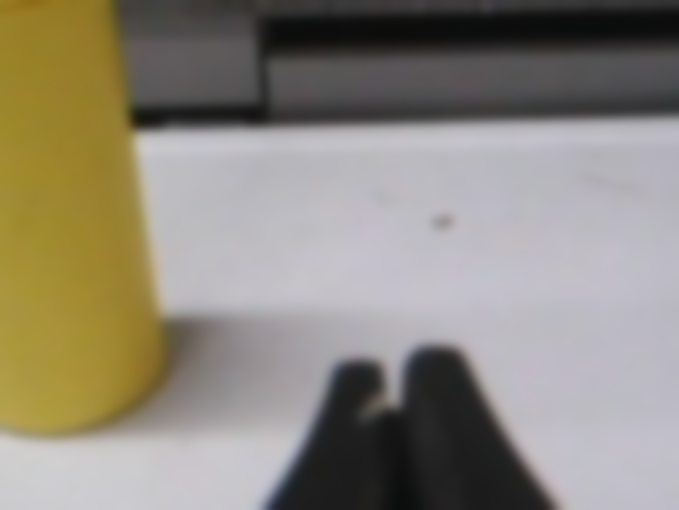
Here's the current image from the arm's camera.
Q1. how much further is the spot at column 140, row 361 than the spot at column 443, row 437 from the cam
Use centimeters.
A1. Just about 32.9 cm.

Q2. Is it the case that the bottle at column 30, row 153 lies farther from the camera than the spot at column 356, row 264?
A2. no

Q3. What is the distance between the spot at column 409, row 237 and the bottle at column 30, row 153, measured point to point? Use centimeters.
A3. ~19.1 cm

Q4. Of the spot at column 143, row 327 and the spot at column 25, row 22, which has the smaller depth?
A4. The spot at column 25, row 22, by the look of it.

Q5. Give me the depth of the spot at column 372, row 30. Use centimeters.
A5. It's roughly 60.5 cm from the lens.

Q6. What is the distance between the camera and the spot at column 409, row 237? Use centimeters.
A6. The depth is 51.5 cm.

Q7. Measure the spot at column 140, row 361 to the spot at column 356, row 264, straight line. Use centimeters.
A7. Around 10.6 cm.

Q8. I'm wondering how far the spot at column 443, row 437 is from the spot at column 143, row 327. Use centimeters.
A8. About 33.5 cm, straight-line.

